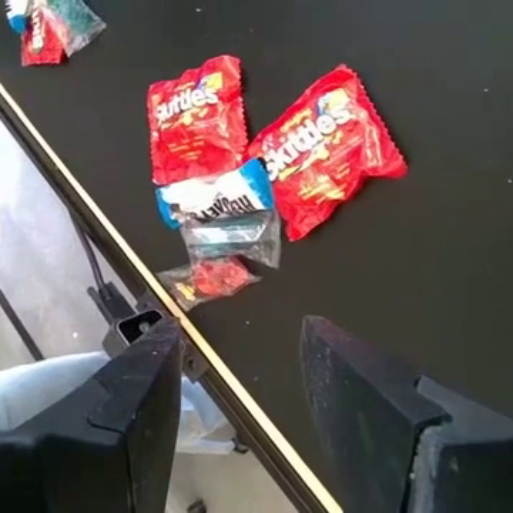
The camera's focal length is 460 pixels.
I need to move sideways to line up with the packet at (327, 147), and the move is 2 inches to the right.
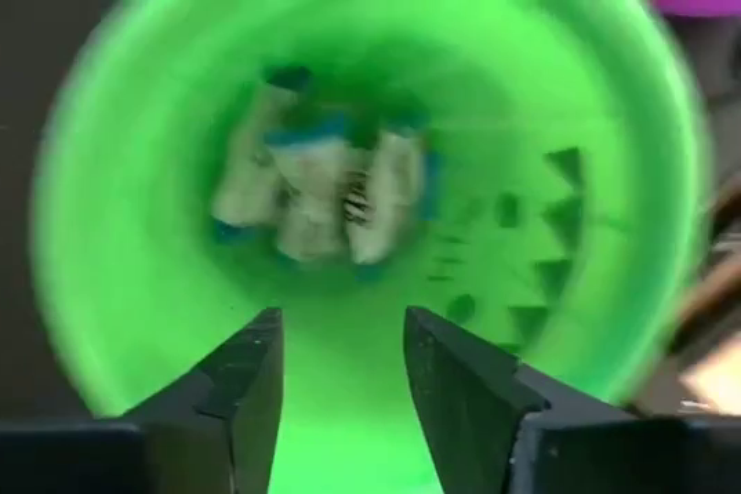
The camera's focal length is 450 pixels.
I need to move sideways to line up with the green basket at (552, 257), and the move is 3 inches to the right.
